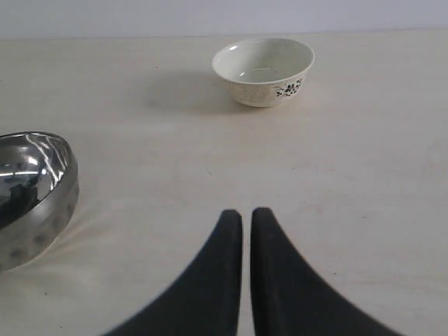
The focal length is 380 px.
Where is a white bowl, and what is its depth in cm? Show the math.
Location: (262, 70)
Opposite edges: (216, 72), (306, 72)
Size in pixels = 306 - 216 = 90 px
Physical size: about 11.3 cm
Depth = focal length * physical size / size in pixels = 380 * 11.3 / 90 = 47.7 cm
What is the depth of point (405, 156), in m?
0.388
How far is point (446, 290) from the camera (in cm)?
27.3
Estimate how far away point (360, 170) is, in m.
0.377
